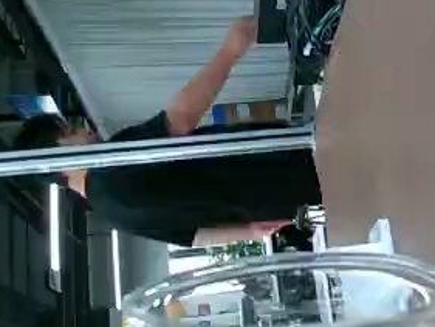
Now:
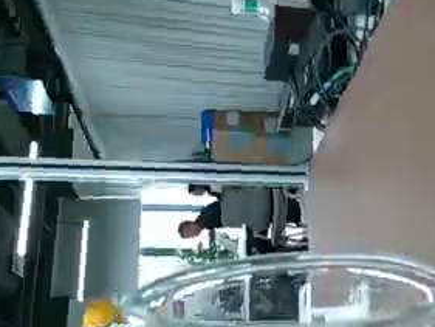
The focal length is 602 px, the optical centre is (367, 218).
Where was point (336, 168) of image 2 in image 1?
[338, 116]
